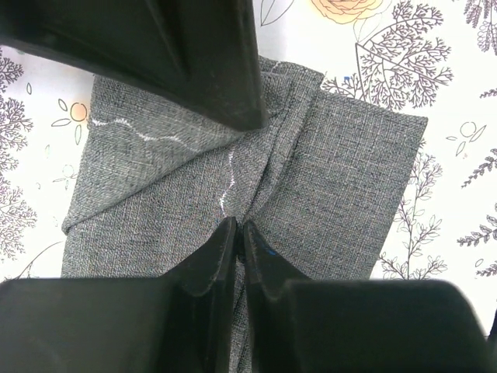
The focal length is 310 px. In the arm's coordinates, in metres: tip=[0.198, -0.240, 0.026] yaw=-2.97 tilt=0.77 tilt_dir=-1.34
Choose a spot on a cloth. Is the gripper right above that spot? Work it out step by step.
Cloth: at (320, 178)
Spot straight below the gripper: (239, 226)
Error right in the picture ≈ 0.039 m
Error up in the picture ≈ 0.024 m
Picture right, in the arm's axes = (cos(yaw), sin(yaw)) = (cos(-2.97), sin(-2.97)) = (-0.985, -0.171)
Picture up, in the arm's axes = (-sin(yaw), cos(yaw)) = (0.171, -0.985)
Move = error right × picture right + error up × picture up = 0.039 × (-0.985, -0.171) + 0.024 × (0.171, -0.985) = (-0.034, -0.030) m
Target = tip + move = (0.198, -0.240) + (-0.034, -0.030) = (0.164, -0.270) m
Length of the move = √((-0.034)² + (-0.030)²) = 0.045 m
Lined up (within 0.02 m)? 0.045 ≥ 0.02, so no
